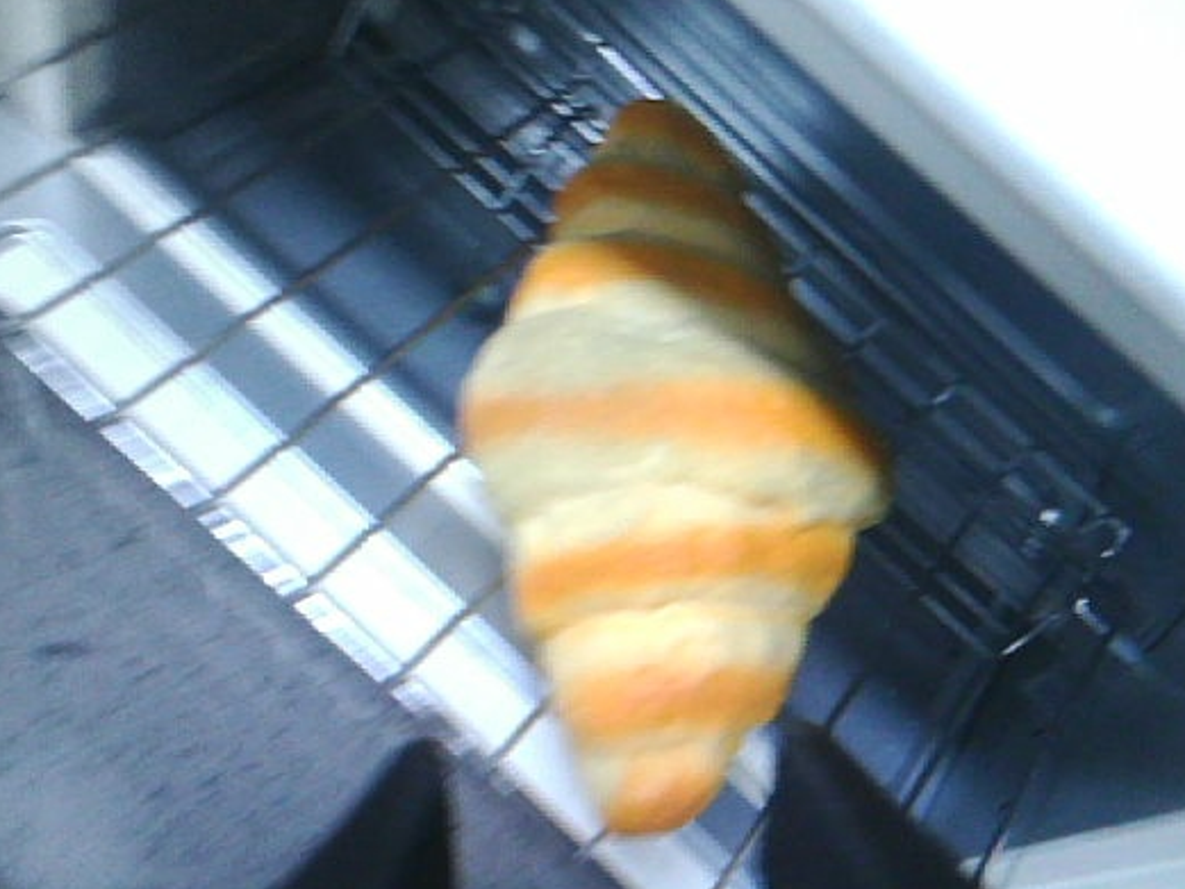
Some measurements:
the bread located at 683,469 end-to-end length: 11 cm
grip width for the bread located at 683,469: 7 cm
